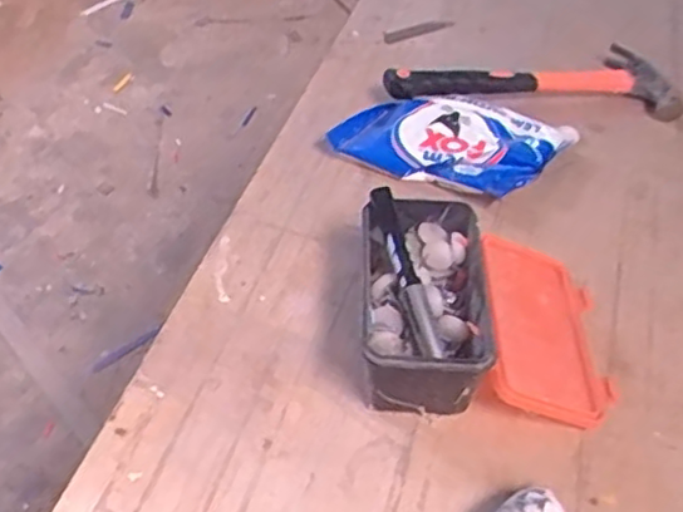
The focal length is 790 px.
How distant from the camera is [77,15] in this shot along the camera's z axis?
7.783 ft

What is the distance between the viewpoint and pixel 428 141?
0.667 meters

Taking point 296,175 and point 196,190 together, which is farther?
point 196,190

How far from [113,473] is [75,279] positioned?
1.189 m

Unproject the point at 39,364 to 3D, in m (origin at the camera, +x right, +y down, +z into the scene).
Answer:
(-0.569, 0.205, 1.468)

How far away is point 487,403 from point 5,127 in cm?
182.2

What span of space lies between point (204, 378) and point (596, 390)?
254 mm

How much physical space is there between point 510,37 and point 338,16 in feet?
5.550

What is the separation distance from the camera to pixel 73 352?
1.493 meters

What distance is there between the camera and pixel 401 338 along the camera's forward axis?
1.678 ft

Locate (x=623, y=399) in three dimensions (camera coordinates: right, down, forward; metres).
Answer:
(0.179, 0.091, 0.511)

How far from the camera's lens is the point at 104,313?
1.562m

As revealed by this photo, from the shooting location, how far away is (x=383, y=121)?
71.0 cm

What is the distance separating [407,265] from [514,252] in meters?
0.107

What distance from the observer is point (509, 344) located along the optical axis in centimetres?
51.3

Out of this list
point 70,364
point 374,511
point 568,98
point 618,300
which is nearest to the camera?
point 374,511

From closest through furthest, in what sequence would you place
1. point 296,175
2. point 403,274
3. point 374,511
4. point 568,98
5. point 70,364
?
1. point 374,511
2. point 403,274
3. point 296,175
4. point 568,98
5. point 70,364

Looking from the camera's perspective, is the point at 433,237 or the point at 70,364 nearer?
the point at 433,237

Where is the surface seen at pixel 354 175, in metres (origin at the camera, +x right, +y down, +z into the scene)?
(0.011, -0.070, 0.680)

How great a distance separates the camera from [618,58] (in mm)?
751

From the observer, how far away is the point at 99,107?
1.977m

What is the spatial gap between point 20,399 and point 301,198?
1006 mm

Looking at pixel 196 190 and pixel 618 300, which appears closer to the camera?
pixel 618 300
